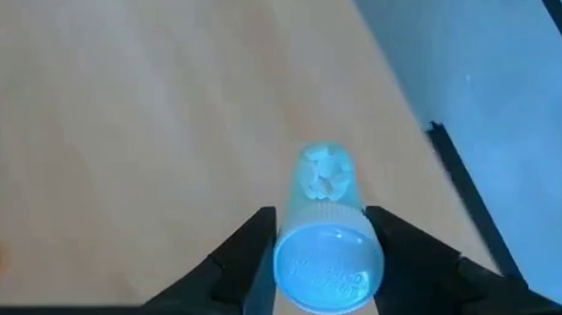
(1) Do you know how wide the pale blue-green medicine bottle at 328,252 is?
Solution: 2.1 centimetres
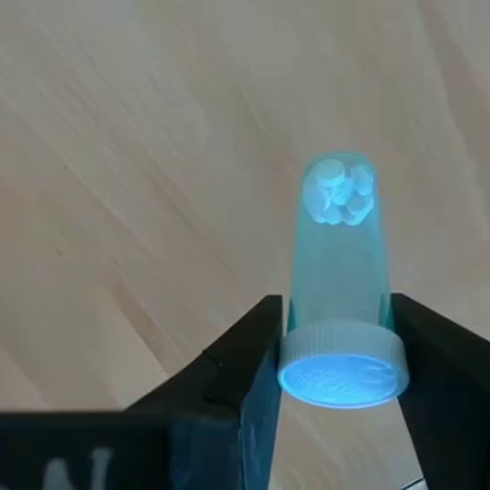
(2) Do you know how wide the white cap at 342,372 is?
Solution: 2.4 centimetres
